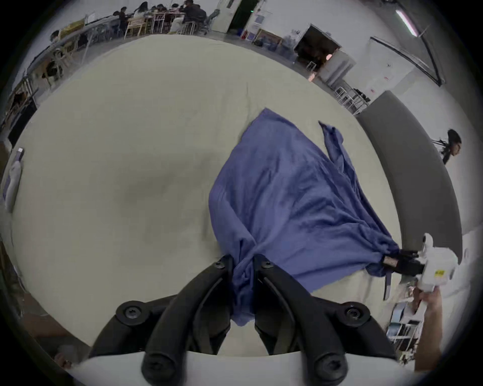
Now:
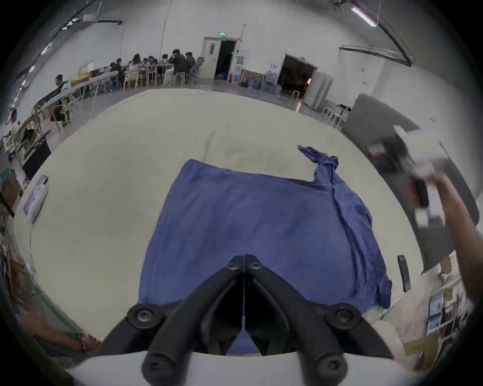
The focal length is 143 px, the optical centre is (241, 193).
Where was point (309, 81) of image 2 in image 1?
[328, 56]
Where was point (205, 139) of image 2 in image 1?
[220, 95]
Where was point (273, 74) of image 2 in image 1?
[292, 41]
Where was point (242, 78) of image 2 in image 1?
[258, 36]
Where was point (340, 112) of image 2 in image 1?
[353, 96]
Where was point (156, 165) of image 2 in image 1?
[152, 124]
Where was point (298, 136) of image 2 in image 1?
[319, 112]
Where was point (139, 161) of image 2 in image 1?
[130, 118]
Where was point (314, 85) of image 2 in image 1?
[333, 62]
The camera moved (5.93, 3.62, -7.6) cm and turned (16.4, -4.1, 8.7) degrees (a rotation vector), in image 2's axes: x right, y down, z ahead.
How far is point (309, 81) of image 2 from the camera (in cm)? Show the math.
Match in image 1: (328, 56)
Lens distortion: too large to triangulate
Depth: about 495.1 cm
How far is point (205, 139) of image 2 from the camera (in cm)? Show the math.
Match in image 1: (220, 95)
Lens distortion: too large to triangulate
Depth: about 43.1 cm
